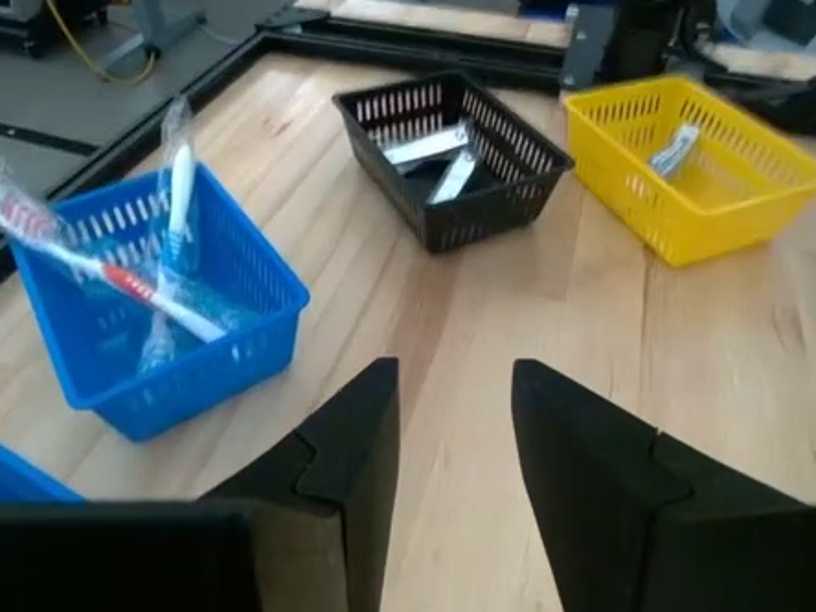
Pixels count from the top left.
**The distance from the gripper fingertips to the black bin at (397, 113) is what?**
39.7 cm

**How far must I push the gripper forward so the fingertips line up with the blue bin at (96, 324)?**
21.2 cm

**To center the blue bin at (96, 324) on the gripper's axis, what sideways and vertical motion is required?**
Left by 18.6 cm and down by 7.9 cm

